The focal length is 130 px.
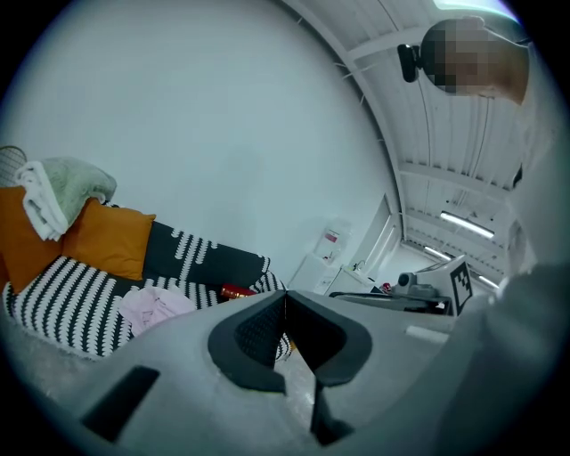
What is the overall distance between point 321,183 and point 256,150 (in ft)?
2.33

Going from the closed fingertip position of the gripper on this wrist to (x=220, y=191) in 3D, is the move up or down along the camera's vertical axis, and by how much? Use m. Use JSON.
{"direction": "up", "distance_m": 0.275}

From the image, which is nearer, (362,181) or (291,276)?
(291,276)

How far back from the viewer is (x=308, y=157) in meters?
1.09

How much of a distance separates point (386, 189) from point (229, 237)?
282.3 cm

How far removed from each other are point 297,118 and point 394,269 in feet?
20.66

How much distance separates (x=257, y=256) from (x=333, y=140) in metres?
1.32

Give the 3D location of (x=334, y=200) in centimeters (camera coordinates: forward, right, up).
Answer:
(146.3, 56.2, 28.2)

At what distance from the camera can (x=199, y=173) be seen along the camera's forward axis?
0.71 m

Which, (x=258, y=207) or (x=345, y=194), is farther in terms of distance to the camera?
(x=345, y=194)

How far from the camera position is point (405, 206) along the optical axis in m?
2.89

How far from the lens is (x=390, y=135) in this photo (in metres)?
1.41

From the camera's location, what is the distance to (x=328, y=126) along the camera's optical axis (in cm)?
108.1

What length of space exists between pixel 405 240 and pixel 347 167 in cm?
589.2

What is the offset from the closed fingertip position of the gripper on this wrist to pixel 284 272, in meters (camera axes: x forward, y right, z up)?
(1.281, -0.012, -0.443)

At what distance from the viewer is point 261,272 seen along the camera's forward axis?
112.3 cm

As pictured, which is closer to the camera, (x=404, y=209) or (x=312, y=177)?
(x=312, y=177)

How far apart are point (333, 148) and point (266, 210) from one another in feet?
3.05

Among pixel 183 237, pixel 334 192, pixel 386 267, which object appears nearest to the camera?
pixel 183 237

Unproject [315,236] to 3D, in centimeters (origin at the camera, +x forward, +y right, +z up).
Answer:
(148.1, 34.5, -12.1)

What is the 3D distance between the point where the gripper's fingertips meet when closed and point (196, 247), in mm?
895

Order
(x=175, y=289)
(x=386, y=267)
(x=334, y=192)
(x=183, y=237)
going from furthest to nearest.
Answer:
(x=386, y=267), (x=334, y=192), (x=183, y=237), (x=175, y=289)

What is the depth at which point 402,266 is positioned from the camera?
4358 millimetres

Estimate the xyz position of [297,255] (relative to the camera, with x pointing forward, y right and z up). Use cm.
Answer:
(142.2, 14.0, -31.8)

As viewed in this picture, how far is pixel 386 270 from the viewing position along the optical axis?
4708mm

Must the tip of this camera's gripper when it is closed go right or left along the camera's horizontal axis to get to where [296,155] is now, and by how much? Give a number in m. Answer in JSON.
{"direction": "right", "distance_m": 0.084}

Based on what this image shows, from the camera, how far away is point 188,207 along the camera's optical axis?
74.0 centimetres
